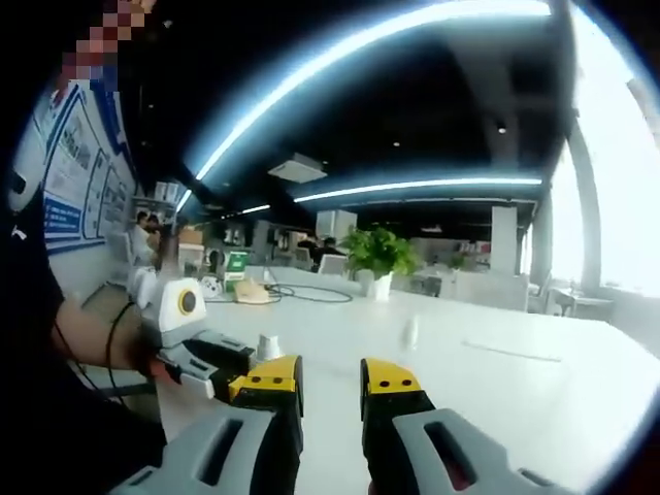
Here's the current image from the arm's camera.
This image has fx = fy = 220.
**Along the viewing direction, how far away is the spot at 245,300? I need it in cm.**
61.1 cm

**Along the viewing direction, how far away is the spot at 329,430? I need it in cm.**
17.6 cm

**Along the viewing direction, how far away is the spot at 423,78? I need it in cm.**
158.0 cm

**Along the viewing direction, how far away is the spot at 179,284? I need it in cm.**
17.4 cm

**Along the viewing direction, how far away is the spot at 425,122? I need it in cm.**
223.6 cm

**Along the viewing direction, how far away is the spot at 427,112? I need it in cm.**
206.6 cm

